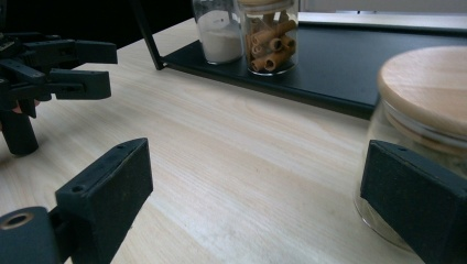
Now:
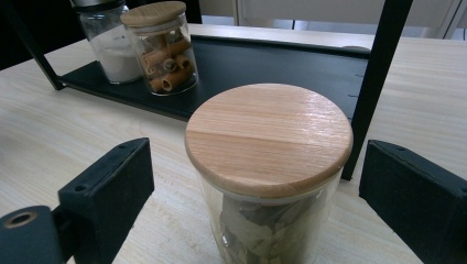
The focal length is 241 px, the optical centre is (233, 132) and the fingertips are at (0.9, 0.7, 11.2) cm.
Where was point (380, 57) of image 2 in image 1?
out of view
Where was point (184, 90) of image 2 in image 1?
[283, 71]
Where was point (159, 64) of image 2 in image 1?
[266, 43]
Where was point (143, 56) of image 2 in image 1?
[252, 35]
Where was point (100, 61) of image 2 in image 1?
[203, 41]
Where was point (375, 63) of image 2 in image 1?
out of view
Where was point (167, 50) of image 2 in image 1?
[276, 29]
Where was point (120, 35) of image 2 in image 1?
[220, 18]
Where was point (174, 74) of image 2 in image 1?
[278, 54]
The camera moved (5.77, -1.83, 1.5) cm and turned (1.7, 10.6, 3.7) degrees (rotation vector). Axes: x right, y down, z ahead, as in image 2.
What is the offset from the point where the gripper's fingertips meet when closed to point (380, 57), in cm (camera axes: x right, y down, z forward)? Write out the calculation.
In image 1: out of view, so can't triangulate
Depth ≈ 12.3 cm
Right of the camera = (x - centre x) · depth / focal length = (380 - 233) · 12.3 / 241 = 7.5 cm
Down from the camera = (y - centre y) · depth / focal length = (57 - 132) · 12.3 / 241 = -3.8 cm
From the fingertips = (right, down, depth) - fingertips = (7.5, -3.8, 12.3) - (0.9, 0.7, 11.2) = (6.6, -4.5, 1.1) cm
If I closed now, would that point be between the fingertips? no
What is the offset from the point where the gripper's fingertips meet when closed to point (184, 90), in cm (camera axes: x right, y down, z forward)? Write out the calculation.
In image 1: (283, 71)
Lens distortion: small
Corrected for the turn = (283, 71) rotated by (-1.7, -10.6, -3.7) degrees = (234, 78)
Parallax in x = 234 - 184 = 50 px
Pixels from centre = 234 - 233 = 1 px
Depth = (focal length · move right - pixels from centre · move ahead) / parallax = (241 · 5.77 - 1 · 1.5) / 50 = (1390.57 - 1.5) / 50 = 1389.07 / 50 = 27.8 cm
Right of the camera = (x - centre x) · depth / focal length = (184 - 233) · 27.8 / 241 = -5.7 cm
Down from the camera = (y - centre y) · depth / focal length = (90 - 132) · 27.8 / 241 = -4.8 cm
From the fingertips = (right, down, depth) - fingertips = (-5.7, -4.8, 27.8) - (0.9, 0.7, 11.2) = (-6.6, -5.5, 16.6) cm
If I closed now, would that point be between the fingertips? no
